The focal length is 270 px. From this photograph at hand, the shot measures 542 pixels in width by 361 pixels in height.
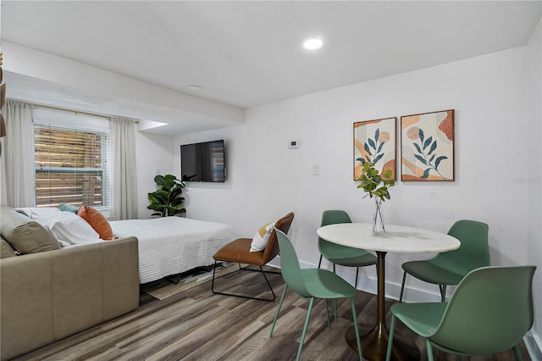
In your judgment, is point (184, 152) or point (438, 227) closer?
point (438, 227)

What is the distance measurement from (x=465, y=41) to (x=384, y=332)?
2315 mm

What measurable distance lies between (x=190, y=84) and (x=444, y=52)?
251cm

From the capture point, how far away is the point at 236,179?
4.25 metres

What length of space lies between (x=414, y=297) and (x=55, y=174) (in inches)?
195

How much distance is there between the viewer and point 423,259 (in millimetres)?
2691

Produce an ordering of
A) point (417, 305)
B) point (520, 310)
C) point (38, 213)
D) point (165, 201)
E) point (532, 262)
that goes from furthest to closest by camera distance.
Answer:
point (165, 201), point (38, 213), point (532, 262), point (417, 305), point (520, 310)

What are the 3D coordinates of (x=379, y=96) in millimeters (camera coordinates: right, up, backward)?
(1166, 903, -2900)

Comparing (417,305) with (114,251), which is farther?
(114,251)

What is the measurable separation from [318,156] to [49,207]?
12.7ft

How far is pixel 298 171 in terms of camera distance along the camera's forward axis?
11.6ft

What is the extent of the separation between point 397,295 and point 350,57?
93.2 inches

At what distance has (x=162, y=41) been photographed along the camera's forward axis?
2.12 m

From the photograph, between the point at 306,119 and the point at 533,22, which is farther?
the point at 306,119

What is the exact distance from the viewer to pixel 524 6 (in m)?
1.69

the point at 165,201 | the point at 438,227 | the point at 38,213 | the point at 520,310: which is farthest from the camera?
the point at 165,201

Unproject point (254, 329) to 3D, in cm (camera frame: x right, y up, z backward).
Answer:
(-14, -122, -222)

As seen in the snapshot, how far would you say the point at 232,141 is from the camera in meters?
4.29

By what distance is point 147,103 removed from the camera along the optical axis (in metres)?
3.03

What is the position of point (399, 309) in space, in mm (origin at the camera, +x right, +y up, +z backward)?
(739, -744, -1559)

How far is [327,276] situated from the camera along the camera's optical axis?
204cm

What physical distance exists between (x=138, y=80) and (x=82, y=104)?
0.80 metres

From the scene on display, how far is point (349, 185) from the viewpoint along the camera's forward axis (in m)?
3.09
